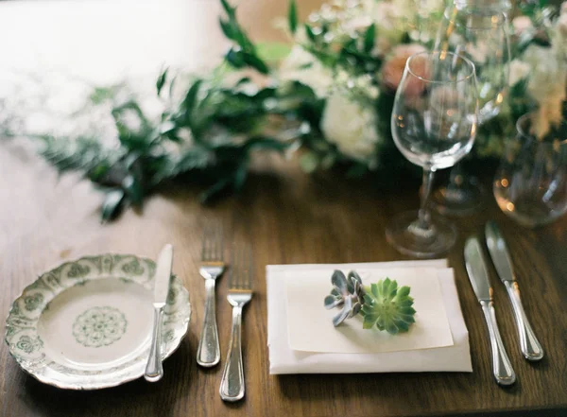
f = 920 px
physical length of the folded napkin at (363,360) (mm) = 176
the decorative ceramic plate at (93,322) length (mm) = 169
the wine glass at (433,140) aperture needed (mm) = 76
